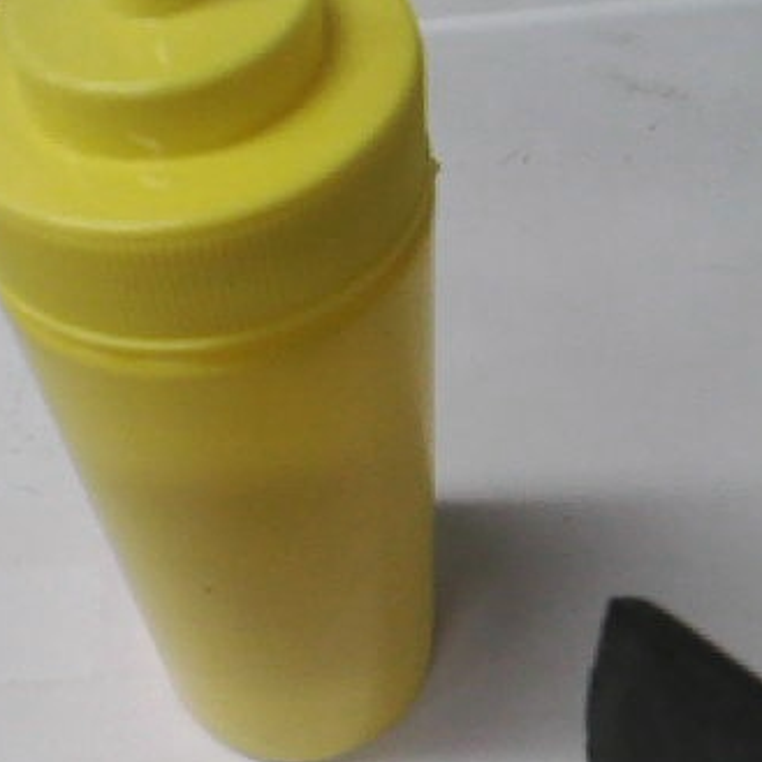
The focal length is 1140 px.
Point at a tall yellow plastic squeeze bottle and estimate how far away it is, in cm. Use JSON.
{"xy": [186, 110], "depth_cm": 12.7}
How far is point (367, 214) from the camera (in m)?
0.134
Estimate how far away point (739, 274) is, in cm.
31.5
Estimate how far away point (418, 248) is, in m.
0.148
